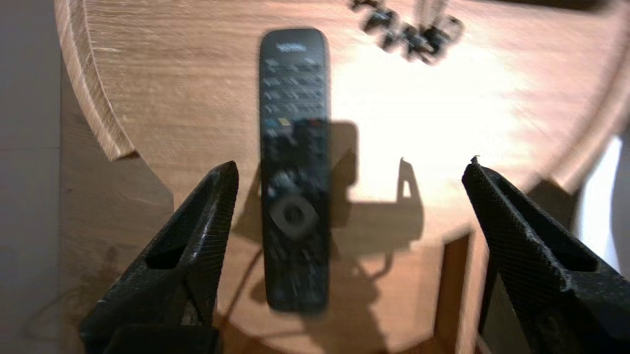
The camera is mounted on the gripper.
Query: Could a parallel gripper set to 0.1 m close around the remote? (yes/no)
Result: yes
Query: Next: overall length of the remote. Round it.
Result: about 0.19 m
